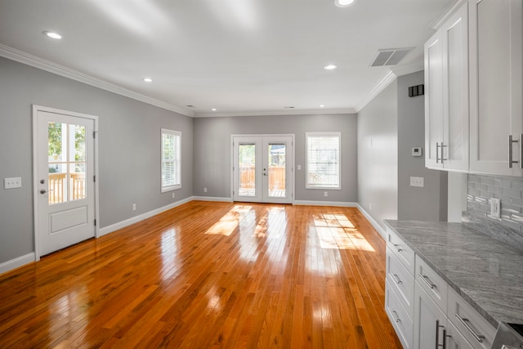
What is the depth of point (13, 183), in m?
3.254
